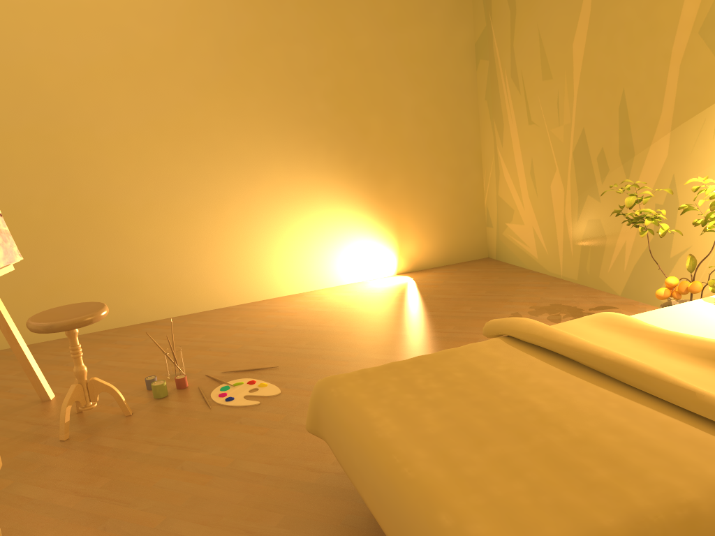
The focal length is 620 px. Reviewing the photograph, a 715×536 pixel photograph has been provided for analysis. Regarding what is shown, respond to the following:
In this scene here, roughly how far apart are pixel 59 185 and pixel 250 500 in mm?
3003

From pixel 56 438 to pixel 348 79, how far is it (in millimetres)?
3253

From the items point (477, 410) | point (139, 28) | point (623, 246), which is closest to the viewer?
point (477, 410)

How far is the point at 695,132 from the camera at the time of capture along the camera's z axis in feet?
10.6

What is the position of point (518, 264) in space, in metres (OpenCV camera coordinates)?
(1.31, -0.03, 5.04)

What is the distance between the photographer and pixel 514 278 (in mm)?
4680

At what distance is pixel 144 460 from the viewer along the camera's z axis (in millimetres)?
2536

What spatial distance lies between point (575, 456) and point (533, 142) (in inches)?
138

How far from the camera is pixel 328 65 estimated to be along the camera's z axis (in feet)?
15.5

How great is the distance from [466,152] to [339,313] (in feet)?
6.25

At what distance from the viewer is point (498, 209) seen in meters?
5.19

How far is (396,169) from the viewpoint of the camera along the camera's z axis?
5051 mm

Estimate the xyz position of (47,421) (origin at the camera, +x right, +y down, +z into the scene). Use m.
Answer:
(-1.51, 0.75, 3.02)

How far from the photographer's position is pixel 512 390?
1.83 m

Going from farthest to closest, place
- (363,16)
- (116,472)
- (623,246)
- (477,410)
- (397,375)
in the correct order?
(363,16)
(623,246)
(116,472)
(397,375)
(477,410)

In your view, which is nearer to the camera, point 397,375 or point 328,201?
point 397,375

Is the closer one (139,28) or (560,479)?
(560,479)

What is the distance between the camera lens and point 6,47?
4008 mm

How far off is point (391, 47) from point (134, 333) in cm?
291

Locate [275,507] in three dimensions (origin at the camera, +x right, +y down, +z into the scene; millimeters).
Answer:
(-280, 817, 2115)

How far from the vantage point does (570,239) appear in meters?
4.37

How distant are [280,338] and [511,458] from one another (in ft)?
8.44

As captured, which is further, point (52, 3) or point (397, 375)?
point (52, 3)
